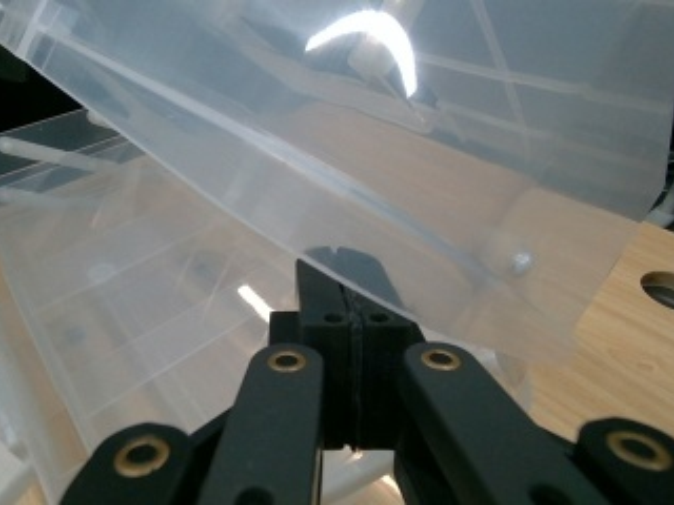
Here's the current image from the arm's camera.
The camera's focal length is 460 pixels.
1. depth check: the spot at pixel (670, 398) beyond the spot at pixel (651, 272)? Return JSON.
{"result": false}
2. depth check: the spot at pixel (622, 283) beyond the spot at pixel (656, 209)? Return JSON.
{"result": false}
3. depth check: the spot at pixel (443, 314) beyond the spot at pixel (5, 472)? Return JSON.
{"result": false}
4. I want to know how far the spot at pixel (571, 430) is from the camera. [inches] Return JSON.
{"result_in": 11.7}
